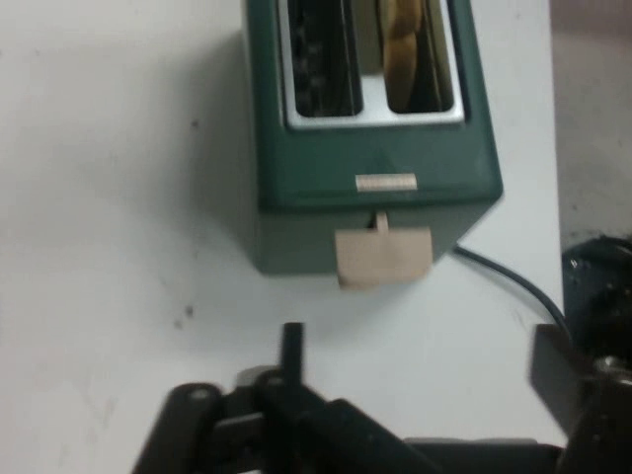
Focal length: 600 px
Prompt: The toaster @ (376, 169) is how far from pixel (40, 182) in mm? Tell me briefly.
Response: 266 millimeters

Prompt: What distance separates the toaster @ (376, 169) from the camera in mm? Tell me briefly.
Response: The camera is 298 millimeters from the toaster @ (376, 169).

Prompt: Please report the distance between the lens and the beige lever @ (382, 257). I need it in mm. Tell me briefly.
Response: It's about 295 millimeters away.

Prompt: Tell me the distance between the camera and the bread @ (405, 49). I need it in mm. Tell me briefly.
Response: 307 millimeters, roughly.

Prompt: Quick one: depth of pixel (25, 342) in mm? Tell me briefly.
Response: 403 millimeters, roughly.

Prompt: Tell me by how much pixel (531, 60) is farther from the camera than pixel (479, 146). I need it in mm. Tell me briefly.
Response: Pixel (531, 60) sits 191 millimeters further back.

